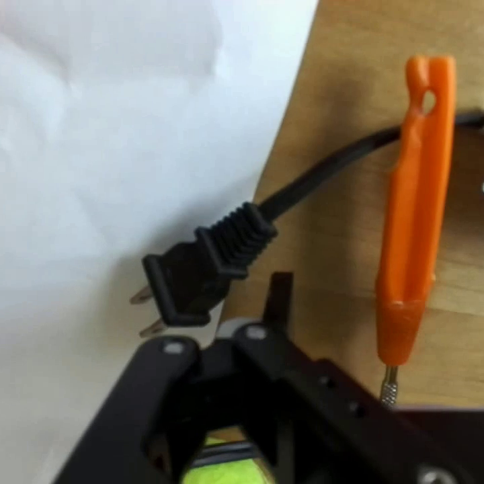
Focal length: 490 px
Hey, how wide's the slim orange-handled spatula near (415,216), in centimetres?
1.7cm
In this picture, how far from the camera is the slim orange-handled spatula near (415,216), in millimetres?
146mm
